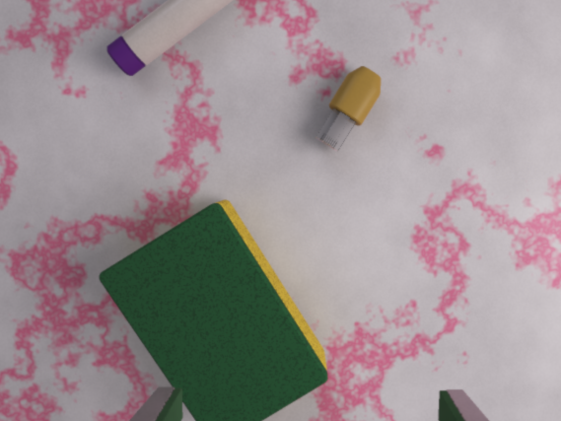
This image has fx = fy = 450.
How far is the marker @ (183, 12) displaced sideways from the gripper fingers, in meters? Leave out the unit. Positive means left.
0.053
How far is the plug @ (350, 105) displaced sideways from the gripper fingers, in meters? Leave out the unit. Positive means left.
-0.017
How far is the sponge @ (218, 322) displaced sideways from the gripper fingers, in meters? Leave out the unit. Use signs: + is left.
0.038
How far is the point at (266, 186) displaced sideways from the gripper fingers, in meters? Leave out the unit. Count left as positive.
0.021
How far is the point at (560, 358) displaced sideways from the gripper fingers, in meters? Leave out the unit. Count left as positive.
-0.124
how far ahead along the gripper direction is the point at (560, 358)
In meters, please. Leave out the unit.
0.088
